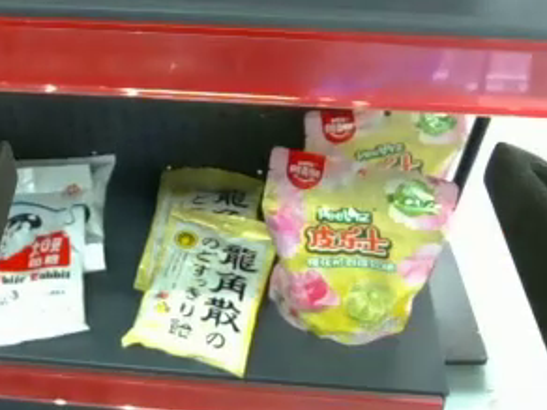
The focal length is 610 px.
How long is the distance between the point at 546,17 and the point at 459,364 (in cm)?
101.6

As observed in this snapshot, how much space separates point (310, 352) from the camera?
668 mm

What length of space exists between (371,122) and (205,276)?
24.6 cm

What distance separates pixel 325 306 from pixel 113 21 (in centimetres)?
41.1

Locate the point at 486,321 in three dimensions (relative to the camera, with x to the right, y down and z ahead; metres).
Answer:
(0.428, 0.237, 1.318)

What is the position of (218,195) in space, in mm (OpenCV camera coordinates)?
(-72, -11, 783)

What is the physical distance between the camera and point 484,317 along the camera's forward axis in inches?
52.16

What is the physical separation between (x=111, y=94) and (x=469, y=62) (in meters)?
0.191

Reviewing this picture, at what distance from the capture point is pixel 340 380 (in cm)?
65.2

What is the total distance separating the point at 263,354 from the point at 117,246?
0.724ft

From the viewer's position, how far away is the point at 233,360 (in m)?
0.640

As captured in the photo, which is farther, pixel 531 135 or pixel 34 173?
pixel 531 135

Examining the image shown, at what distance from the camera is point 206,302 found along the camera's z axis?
0.670m

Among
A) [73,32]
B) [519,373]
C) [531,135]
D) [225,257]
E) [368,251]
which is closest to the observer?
[73,32]

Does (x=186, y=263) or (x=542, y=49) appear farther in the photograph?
(x=186, y=263)

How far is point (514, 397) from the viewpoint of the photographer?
121.8 cm

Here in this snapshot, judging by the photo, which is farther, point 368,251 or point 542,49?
point 368,251

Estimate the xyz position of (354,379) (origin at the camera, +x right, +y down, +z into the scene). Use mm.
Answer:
(82, 181, 655)

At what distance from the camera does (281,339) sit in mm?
675

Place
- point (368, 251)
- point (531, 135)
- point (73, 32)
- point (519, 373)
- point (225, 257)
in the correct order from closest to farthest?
point (73, 32), point (368, 251), point (225, 257), point (519, 373), point (531, 135)

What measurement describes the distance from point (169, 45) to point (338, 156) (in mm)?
338

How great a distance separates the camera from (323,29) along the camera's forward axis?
0.324 metres

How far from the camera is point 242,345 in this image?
2.132 feet
